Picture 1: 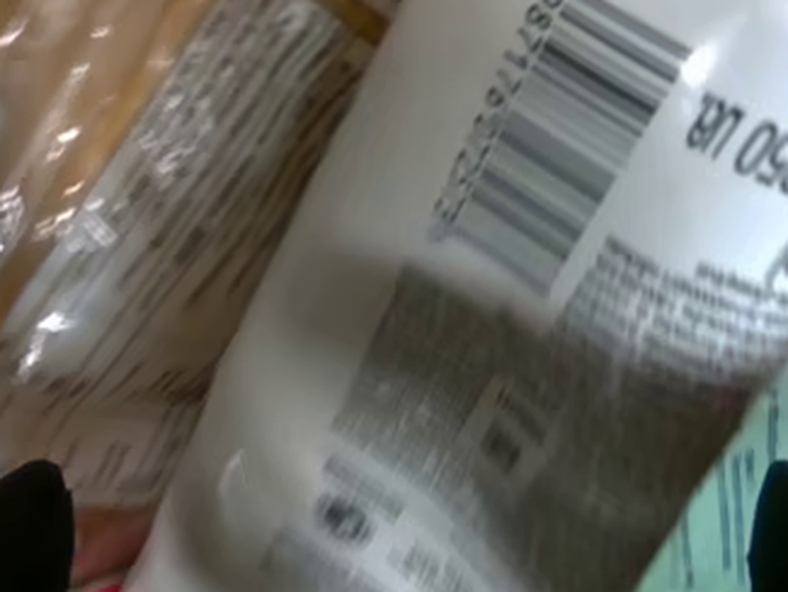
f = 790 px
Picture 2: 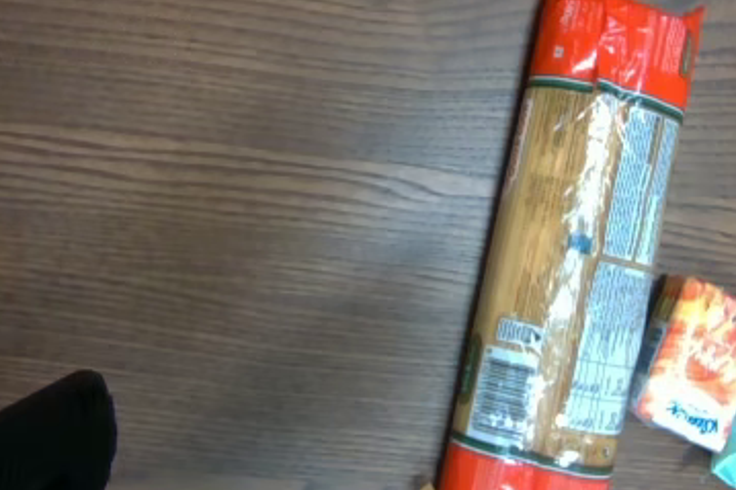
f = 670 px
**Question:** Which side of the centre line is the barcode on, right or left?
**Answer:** right

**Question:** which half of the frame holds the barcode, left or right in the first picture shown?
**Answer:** right

